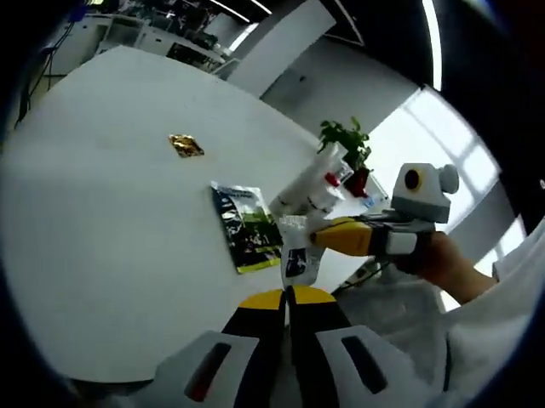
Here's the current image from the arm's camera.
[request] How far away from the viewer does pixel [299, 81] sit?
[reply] 286.5 cm.
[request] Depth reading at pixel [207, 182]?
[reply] 29.3 cm.
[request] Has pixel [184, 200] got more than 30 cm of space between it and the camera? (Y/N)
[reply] N.
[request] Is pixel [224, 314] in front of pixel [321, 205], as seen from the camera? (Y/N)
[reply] Y.
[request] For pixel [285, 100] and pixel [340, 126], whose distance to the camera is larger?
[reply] Pixel [285, 100].
